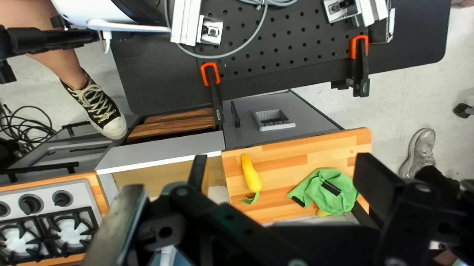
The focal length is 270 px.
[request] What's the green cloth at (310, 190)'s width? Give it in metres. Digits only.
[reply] 0.105
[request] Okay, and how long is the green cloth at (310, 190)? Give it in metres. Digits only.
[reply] 0.149
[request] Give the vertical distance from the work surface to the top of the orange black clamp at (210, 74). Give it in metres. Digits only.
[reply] 0.016
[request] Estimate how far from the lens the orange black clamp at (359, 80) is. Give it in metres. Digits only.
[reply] 0.579
